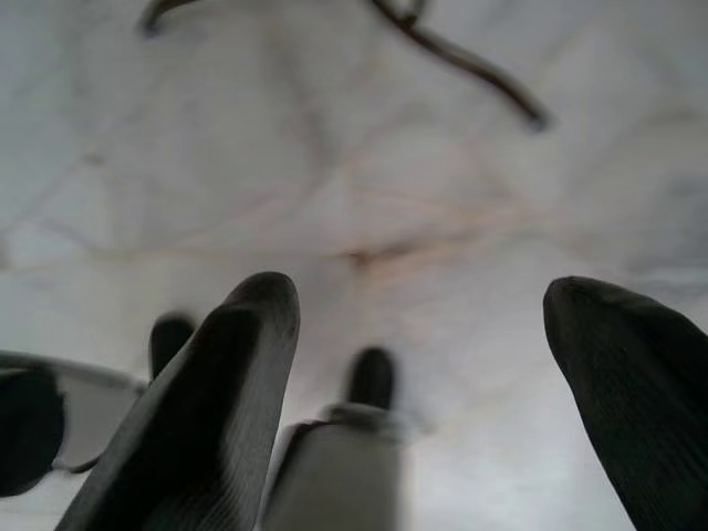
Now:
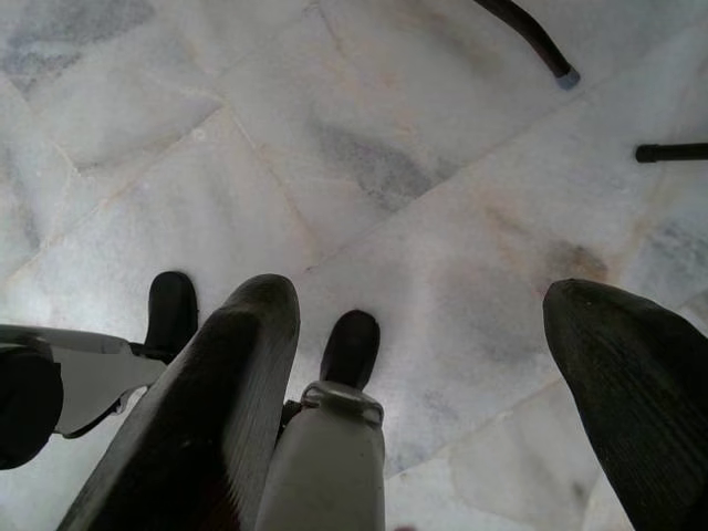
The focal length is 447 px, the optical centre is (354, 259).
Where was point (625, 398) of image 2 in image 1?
on the gripper
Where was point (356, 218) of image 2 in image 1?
hidden
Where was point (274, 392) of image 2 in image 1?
on the gripper
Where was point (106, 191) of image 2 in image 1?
hidden
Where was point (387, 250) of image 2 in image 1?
hidden
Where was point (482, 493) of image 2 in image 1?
out of view
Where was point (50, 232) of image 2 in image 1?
hidden
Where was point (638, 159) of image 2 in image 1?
out of view
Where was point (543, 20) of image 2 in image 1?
out of view
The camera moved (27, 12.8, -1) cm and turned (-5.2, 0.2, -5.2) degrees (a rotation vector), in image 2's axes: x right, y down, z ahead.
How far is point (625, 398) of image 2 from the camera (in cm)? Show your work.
Same point in image 1: it moves with the camera, so can't triangulate
Depth by eye: about 7.0 cm
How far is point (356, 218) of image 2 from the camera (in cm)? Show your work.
Same point in image 1: hidden, so can't triangulate
Depth by eye: about 64.4 cm
